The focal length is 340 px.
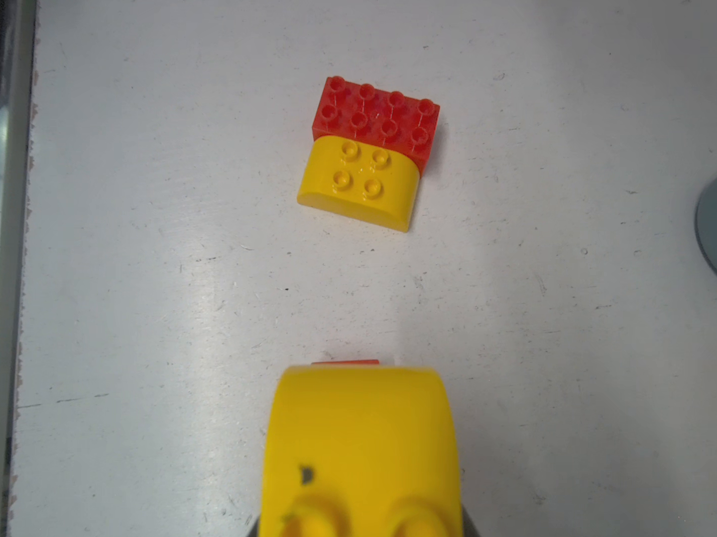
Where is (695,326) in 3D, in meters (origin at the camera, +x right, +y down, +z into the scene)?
(0.177, 0.029, 0.189)

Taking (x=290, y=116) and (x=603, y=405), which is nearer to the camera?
(x=603, y=405)

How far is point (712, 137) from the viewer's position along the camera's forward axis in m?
0.222

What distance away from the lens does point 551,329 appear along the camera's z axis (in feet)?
0.597

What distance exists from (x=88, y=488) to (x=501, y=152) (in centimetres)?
27.1

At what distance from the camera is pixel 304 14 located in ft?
0.733

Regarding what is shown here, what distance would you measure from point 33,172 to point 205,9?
0.140m

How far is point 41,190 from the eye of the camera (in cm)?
18.0

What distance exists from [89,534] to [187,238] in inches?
5.41

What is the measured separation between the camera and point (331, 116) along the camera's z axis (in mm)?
181

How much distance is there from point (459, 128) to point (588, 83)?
0.290 ft

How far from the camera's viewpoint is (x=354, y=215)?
186mm

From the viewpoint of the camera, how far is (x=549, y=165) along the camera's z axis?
208 mm

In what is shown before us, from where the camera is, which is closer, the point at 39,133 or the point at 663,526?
the point at 663,526

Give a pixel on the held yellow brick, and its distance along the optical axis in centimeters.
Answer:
(362, 443), 6.7 centimeters

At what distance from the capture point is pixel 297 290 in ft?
0.578

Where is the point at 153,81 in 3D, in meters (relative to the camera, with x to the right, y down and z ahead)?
(-0.125, -0.106, 0.202)
